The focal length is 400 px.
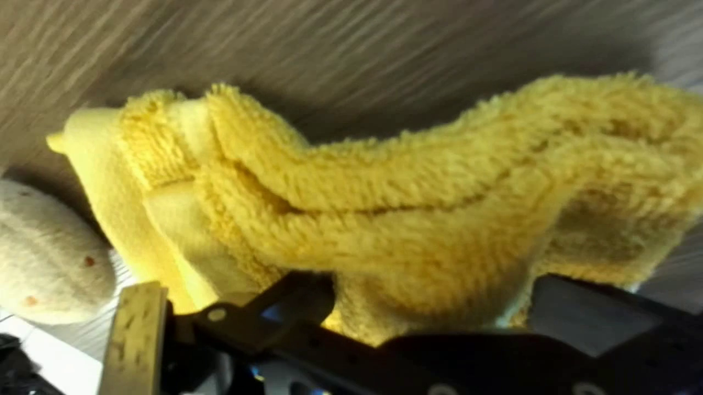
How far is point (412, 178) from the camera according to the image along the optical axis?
0.102 metres

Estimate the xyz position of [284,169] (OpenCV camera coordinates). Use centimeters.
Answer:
(-1.8, -0.8, 11.0)

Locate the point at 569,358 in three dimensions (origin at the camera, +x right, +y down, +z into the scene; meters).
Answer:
(0.041, 0.030, 0.076)

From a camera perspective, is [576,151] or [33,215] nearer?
[576,151]

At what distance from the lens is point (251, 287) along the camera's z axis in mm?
130

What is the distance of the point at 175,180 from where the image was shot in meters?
0.121

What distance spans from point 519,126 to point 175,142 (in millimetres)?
92

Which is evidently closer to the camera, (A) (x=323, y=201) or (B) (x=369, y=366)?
(B) (x=369, y=366)

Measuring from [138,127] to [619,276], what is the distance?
143 millimetres

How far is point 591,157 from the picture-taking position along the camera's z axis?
0.093m

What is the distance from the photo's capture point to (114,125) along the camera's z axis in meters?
0.119

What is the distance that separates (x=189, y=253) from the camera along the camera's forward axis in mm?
126

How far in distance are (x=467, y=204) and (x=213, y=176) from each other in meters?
0.071

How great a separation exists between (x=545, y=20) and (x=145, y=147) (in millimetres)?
110

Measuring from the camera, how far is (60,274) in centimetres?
14.0

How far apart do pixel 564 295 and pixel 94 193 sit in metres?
0.143

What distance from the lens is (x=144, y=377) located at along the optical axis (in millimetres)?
79

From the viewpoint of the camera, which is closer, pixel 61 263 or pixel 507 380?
pixel 507 380

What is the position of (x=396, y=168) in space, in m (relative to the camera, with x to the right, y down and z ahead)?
(0.011, -0.008, 0.103)

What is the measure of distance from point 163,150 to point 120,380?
2.47 inches

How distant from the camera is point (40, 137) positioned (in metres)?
0.138
